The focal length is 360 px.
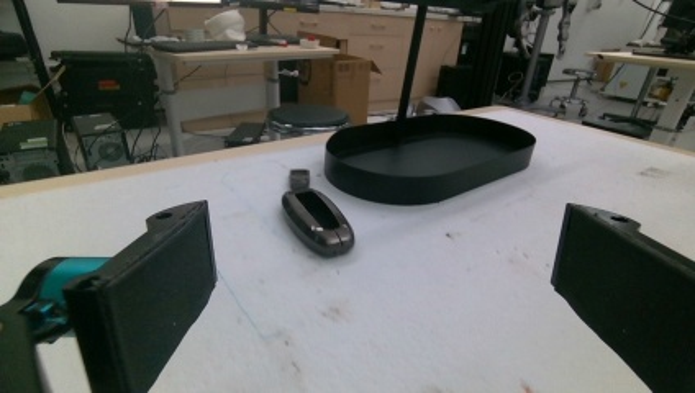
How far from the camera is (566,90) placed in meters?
4.405

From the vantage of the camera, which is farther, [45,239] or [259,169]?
[259,169]

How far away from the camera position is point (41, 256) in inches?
9.42

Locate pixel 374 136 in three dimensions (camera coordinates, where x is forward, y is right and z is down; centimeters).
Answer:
(46.6, 3.5, -7.8)

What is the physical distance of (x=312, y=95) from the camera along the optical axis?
2560mm

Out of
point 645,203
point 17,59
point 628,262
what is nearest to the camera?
point 628,262

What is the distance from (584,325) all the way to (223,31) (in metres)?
1.847

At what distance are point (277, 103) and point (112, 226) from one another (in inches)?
73.74

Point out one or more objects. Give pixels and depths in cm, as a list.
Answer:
- key fob (318, 221): 27.3 cm
- tray (430, 156): 46.1 cm

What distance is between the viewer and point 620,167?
18.67 inches

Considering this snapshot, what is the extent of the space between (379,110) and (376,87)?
0.711 feet

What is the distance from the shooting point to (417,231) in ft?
0.975

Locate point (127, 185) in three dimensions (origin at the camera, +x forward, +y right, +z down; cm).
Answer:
(33.8, -21.1, -1.0)

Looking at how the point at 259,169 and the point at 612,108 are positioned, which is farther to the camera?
the point at 612,108

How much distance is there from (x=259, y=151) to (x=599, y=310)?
0.470 meters

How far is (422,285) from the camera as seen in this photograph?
0.237 metres

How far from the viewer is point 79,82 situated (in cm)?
224.5

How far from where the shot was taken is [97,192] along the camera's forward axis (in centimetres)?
32.4
